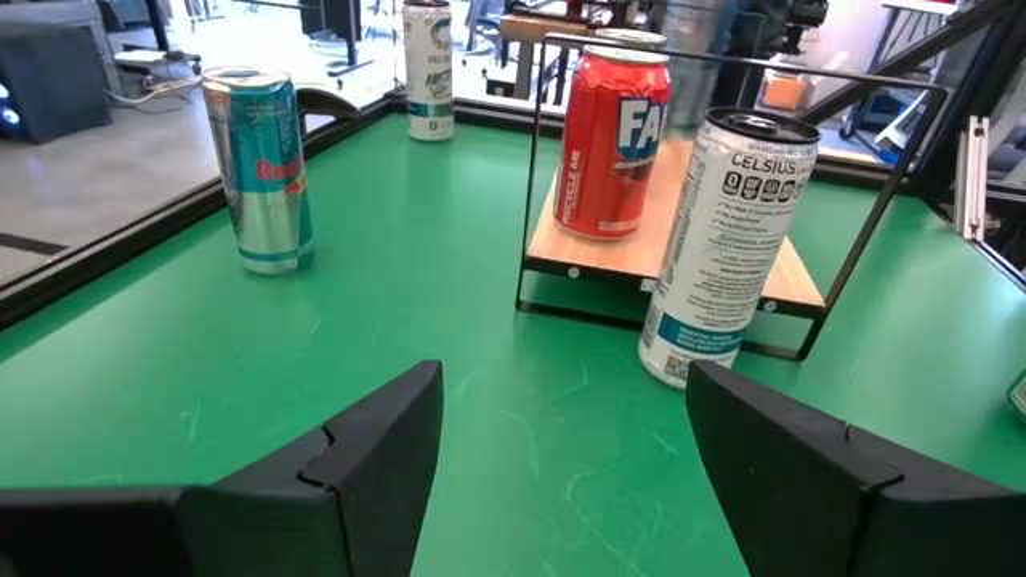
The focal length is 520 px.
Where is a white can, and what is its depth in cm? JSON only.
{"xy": [723, 241], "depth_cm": 25.8}
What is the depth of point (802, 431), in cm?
7.2
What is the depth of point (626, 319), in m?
0.373
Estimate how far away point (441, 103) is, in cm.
62.6
